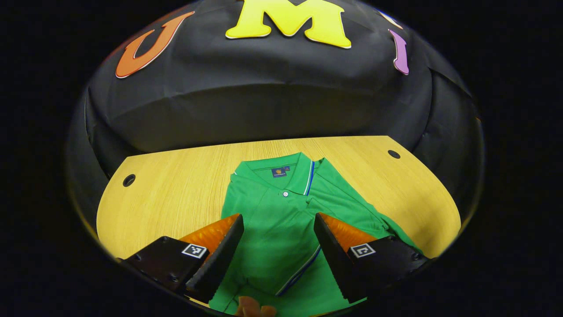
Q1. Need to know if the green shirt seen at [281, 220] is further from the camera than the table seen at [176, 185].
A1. no

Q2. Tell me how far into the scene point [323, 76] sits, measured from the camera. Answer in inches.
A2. about 10.9 inches

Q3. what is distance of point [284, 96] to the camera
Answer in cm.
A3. about 30.2 centimeters

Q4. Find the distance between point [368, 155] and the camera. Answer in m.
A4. about 0.337 meters

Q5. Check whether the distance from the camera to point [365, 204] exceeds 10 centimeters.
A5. yes

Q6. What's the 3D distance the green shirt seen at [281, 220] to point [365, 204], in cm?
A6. about 14.2 centimeters

